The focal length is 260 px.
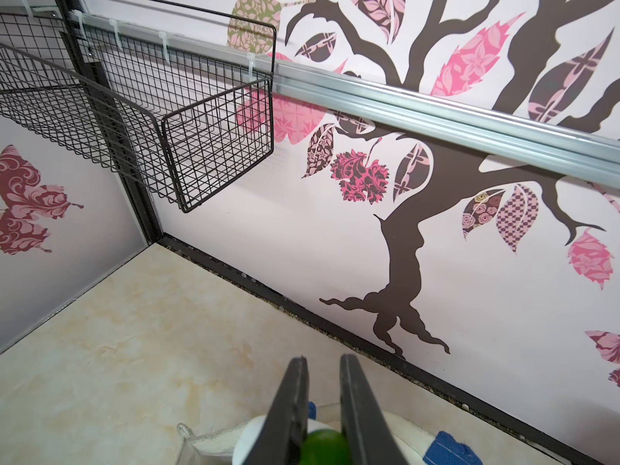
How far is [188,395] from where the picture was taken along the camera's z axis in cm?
43.7

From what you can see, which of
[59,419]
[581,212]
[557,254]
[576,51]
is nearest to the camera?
[576,51]

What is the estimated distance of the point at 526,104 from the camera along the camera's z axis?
234 mm

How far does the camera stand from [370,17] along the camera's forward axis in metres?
0.254

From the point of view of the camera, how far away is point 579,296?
32.1 centimetres

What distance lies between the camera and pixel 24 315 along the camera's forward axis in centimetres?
52.1

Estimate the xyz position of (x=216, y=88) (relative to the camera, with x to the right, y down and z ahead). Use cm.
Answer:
(-13.1, -18.8, 36.7)

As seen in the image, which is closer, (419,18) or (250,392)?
(419,18)

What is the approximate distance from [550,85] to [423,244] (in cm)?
22.1

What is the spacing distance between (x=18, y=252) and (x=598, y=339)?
91.7cm

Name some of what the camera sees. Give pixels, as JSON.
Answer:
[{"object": "black wire basket", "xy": [164, 120]}]

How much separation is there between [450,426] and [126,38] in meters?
0.738

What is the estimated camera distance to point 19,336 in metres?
0.523

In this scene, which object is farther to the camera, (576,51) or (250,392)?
(250,392)

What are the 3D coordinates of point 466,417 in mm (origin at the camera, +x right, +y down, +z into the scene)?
(265, 291, 434)

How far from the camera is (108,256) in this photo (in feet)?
2.039

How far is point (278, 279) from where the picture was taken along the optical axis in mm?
588

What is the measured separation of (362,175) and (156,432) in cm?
45.8
